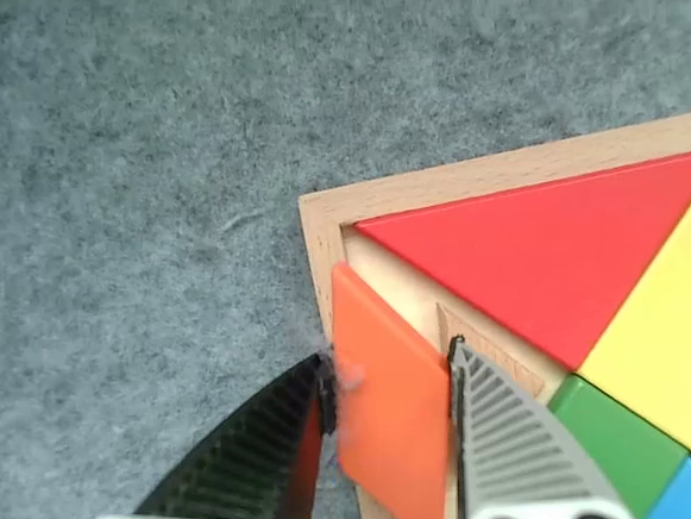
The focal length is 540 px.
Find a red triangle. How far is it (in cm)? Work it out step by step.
Pixel: (560, 261)
Opposite edges: (537, 185), (575, 368)
Size in the image = sqrt((575 - 537)^2 + (368 - 185)^2) = 187 px
Physical size: about 4.7 cm
Depth = focal length * physical size / size in the image = 540 * 4.7 / 187 = 13.6 cm
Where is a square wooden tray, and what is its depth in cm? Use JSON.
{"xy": [500, 176], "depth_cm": 13.7}
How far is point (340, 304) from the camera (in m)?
0.13
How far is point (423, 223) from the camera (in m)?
0.14
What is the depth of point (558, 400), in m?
0.14
